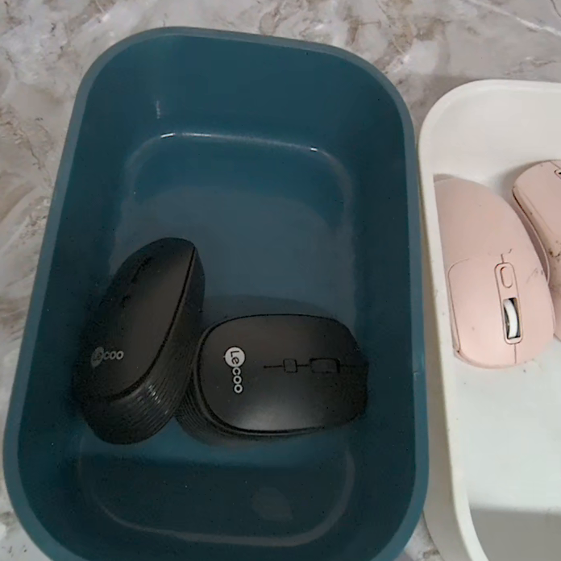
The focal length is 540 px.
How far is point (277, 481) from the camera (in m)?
0.26
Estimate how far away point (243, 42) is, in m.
0.27
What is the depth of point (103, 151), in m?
0.28
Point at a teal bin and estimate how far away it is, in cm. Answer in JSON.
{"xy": [201, 60], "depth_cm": 28.3}
